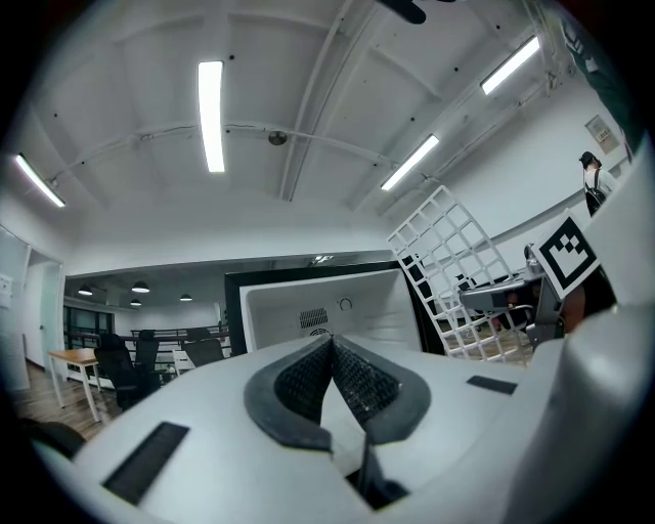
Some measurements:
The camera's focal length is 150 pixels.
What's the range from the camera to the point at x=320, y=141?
Around 1.88 m.
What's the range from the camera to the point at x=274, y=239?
Around 2.66 m.
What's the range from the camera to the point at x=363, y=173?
Around 2.81 m.
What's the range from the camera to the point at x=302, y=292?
Around 0.31 m.
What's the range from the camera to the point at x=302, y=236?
Around 2.91 m.
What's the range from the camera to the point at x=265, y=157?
Around 2.09 m.
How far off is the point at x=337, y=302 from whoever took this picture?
Around 0.50 m.
